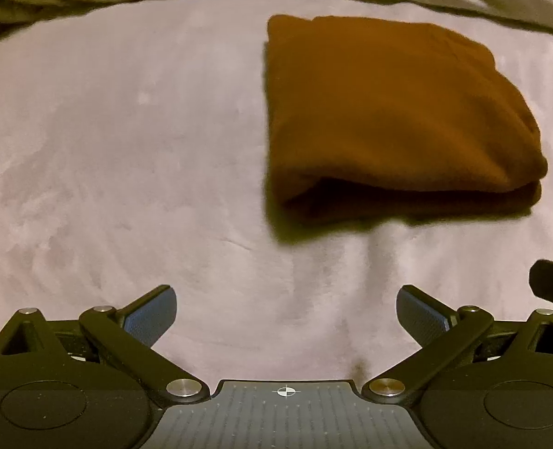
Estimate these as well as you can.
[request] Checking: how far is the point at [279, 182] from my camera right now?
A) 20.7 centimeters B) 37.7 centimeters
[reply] A
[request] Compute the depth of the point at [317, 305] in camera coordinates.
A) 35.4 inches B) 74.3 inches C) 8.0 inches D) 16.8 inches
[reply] C
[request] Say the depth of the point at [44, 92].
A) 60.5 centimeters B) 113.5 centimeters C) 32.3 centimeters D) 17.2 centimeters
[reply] C
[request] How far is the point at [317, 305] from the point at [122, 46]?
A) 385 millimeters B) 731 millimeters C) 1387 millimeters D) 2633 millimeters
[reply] A
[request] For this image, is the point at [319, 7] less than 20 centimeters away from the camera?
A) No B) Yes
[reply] A
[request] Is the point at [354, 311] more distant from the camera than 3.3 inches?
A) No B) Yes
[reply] B
